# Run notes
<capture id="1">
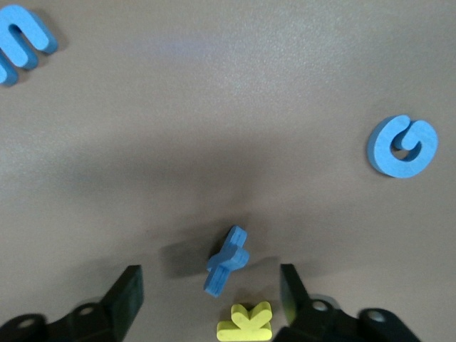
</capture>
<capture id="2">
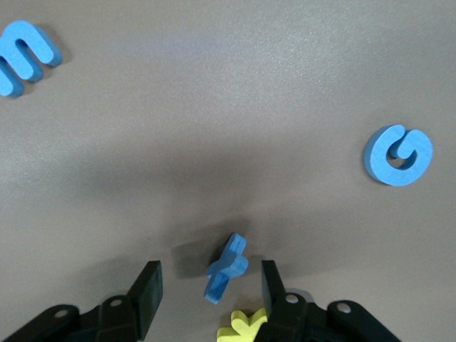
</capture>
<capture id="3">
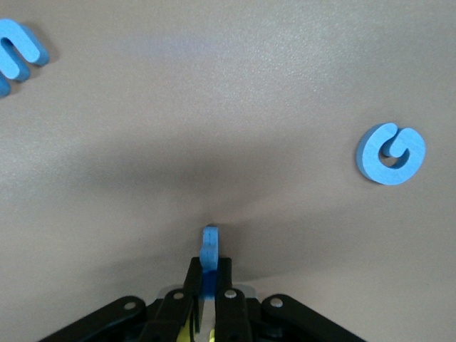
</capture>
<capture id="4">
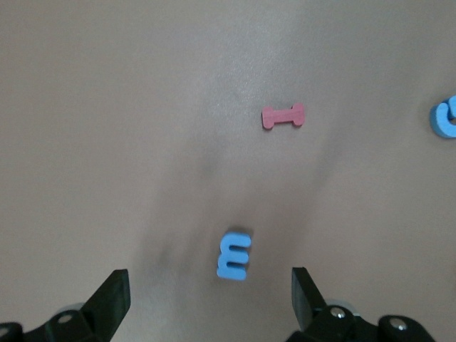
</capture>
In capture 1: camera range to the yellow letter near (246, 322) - 15.9 cm
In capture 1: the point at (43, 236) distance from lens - 15.9 cm
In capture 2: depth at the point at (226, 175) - 15.3 cm
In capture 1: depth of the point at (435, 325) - 16.7 cm
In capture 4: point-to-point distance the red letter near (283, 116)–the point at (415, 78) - 10.9 cm
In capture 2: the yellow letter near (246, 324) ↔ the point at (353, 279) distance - 6.9 cm
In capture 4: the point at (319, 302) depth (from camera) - 11.4 cm
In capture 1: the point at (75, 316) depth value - 10.4 cm
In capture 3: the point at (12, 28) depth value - 13.1 cm
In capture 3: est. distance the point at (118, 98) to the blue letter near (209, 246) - 9.1 cm
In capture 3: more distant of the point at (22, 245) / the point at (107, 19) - the point at (22, 245)
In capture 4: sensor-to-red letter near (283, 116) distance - 21.2 cm
